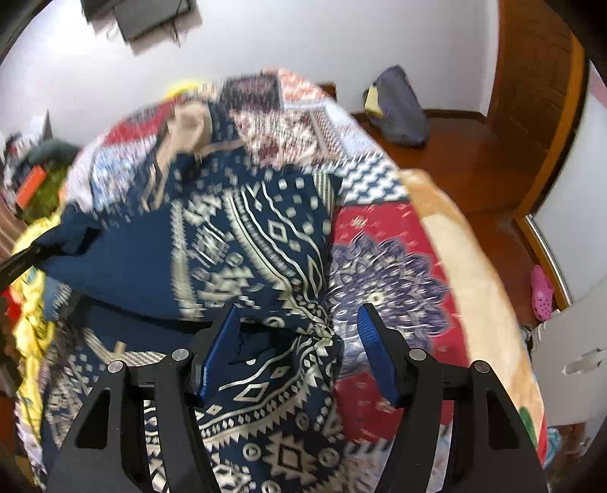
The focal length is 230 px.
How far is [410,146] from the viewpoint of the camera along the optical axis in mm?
1099

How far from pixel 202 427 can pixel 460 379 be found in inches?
6.33

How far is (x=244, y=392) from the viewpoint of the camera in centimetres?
13.6

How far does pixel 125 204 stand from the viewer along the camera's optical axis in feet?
0.93

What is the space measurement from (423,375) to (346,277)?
0.12m

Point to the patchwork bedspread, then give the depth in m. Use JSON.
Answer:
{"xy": [387, 265], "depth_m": 0.177}

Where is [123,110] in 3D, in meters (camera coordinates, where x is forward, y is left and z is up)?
(0.939, 1.050, 0.857)

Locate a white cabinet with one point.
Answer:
(568, 352)

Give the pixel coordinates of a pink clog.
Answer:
(541, 292)

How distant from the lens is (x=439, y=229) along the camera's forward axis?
0.20 metres

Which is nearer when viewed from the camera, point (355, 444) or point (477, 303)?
point (355, 444)

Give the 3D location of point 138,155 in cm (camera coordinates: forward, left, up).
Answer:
(43.8, 38.1, 23.1)

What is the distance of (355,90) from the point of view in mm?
1142

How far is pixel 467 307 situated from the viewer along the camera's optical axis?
5.73 inches

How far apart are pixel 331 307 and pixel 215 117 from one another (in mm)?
386

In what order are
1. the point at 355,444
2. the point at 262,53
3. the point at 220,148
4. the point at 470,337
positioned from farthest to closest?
the point at 262,53
the point at 220,148
the point at 470,337
the point at 355,444

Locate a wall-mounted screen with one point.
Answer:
(152,15)

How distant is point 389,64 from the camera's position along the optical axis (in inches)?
38.91

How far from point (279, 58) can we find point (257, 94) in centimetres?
84.0

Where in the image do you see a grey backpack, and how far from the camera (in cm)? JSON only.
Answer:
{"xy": [398, 107], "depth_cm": 99.9}

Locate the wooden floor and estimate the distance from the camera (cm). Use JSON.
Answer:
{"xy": [466, 159], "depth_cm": 99.6}

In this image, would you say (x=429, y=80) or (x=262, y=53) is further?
(x=429, y=80)

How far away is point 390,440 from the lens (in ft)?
0.33
